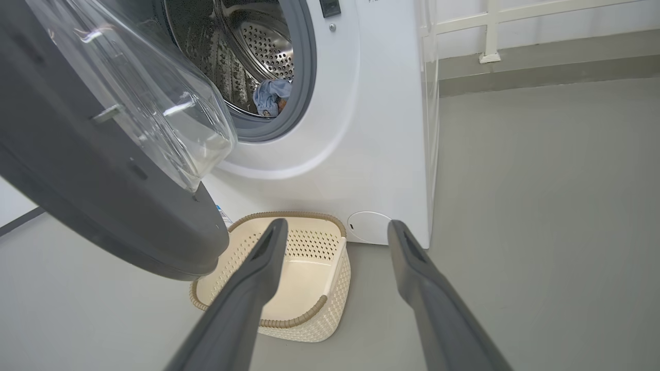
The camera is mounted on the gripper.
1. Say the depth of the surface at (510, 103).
The surface at (510, 103) lies at roughly 81.7 cm from the camera.
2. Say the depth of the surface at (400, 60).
The surface at (400, 60) lies at roughly 27.6 cm from the camera.
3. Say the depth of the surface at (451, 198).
The surface at (451, 198) lies at roughly 57.8 cm from the camera.
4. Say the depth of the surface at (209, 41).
The surface at (209, 41) lies at roughly 57.4 cm from the camera.
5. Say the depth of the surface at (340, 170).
The surface at (340, 170) lies at roughly 41.6 cm from the camera.
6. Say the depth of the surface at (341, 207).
The surface at (341, 207) lies at roughly 47.7 cm from the camera.
